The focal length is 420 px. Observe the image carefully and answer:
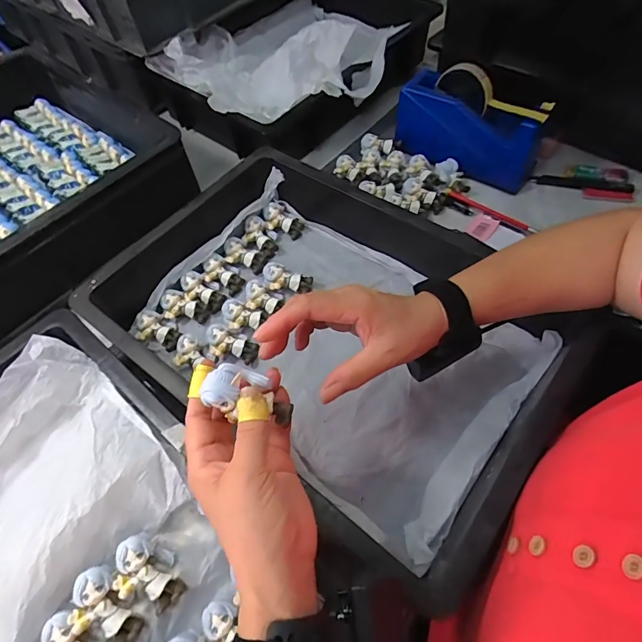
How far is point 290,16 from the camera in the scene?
727 mm

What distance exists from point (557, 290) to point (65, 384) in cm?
44.2

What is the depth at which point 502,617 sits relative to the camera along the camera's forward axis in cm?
24.5

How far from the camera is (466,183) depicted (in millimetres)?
561

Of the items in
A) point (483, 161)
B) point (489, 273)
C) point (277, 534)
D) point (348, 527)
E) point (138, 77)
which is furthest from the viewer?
point (138, 77)

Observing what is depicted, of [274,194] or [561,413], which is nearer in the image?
[561,413]

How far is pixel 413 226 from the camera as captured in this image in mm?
454

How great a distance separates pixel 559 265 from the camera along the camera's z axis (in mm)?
339

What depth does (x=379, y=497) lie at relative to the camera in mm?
389

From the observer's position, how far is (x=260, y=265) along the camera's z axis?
0.546 metres

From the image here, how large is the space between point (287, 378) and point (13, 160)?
555 millimetres

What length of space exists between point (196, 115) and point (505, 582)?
2.337ft

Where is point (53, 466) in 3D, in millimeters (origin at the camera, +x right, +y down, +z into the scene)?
(-227, 124, 356)

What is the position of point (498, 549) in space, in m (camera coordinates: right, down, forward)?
(0.121, 0.156, 0.287)

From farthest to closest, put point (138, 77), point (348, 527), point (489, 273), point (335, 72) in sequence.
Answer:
point (138, 77), point (335, 72), point (489, 273), point (348, 527)

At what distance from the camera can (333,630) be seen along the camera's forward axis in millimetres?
232

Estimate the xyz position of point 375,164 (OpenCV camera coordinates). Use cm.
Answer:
(7.8, -22.3, 59.7)

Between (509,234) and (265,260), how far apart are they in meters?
0.306

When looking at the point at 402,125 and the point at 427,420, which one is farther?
the point at 402,125

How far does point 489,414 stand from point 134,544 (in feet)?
1.083

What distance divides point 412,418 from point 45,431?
352mm

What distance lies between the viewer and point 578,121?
0.516m

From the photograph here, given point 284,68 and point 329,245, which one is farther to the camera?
point 284,68
